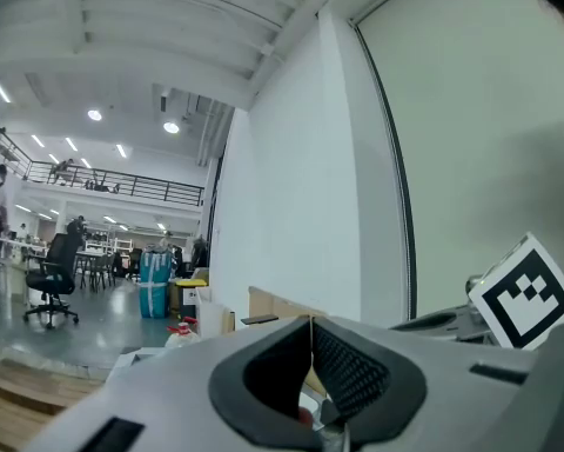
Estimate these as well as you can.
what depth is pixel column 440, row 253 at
35.3 cm

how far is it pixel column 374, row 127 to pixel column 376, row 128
1.4 cm

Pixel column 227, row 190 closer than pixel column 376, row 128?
no

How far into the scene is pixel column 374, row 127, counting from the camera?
48.8 cm

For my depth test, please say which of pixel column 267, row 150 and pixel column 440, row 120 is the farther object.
pixel column 267, row 150

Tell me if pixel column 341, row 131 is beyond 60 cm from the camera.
no

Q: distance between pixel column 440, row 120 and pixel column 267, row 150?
86.0 cm

